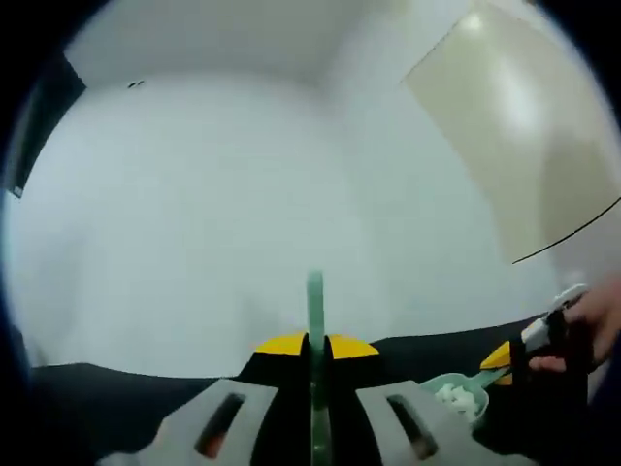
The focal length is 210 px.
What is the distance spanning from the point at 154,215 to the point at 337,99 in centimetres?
118.4

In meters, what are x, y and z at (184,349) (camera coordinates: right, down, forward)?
(-0.395, 0.330, 0.454)

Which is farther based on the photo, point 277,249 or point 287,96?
point 287,96

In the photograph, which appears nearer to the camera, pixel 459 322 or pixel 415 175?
pixel 459 322

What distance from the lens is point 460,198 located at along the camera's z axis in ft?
1.611

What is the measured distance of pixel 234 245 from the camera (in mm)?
646

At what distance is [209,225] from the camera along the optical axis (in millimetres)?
629

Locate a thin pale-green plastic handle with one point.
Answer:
(315,309)

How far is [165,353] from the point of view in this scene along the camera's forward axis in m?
0.418

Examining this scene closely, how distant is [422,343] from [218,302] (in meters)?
0.634

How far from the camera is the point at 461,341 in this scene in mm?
380

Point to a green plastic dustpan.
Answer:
(459, 396)

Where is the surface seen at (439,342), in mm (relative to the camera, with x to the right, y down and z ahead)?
(343, 288, 450)

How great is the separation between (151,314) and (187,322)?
12.7 cm

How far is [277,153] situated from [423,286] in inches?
31.81

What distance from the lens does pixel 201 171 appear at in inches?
26.74

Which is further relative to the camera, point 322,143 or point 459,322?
point 322,143

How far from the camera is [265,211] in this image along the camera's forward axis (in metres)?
0.738

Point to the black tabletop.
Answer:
(126, 403)

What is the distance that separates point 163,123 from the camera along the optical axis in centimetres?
65.7
